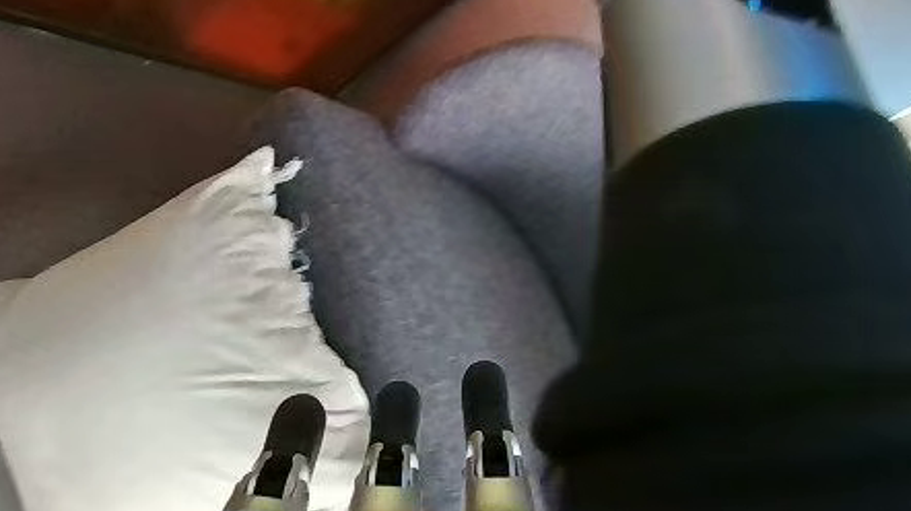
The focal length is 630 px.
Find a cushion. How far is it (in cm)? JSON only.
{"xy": [130, 369], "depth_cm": 53.3}
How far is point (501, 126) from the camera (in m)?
0.881
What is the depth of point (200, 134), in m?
1.053
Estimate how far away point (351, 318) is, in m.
0.614
